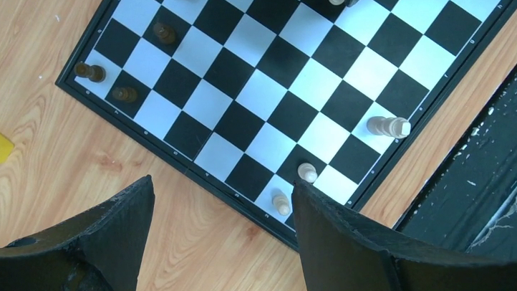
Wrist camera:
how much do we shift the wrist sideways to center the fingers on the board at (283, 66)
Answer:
Maybe 2.2 in to the right.
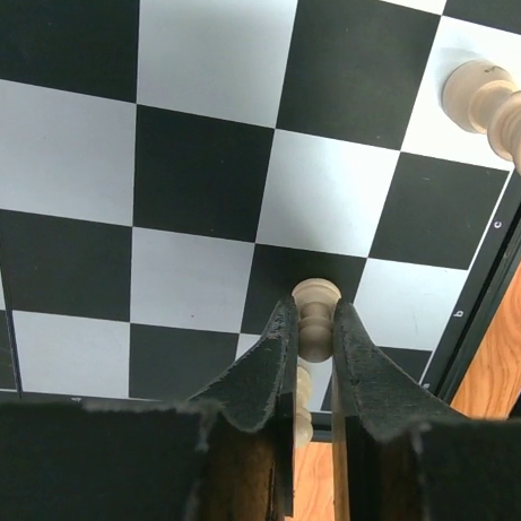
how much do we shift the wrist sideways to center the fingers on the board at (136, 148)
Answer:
Maybe 1.9 in to the left.
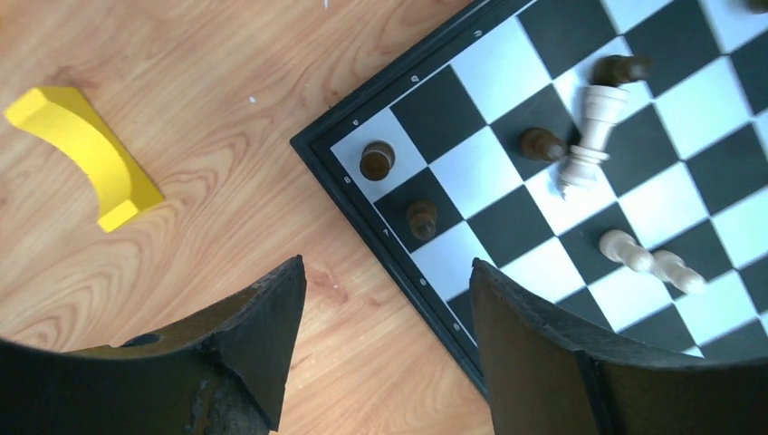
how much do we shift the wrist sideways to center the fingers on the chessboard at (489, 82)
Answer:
Maybe 1.9 in to the right.
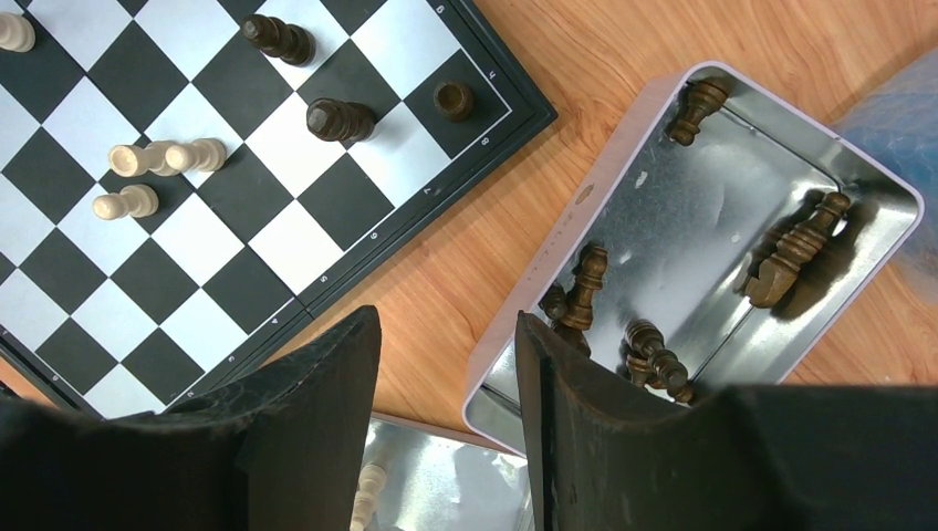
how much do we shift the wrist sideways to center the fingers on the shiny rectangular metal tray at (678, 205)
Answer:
Maybe 4.5 in to the right.
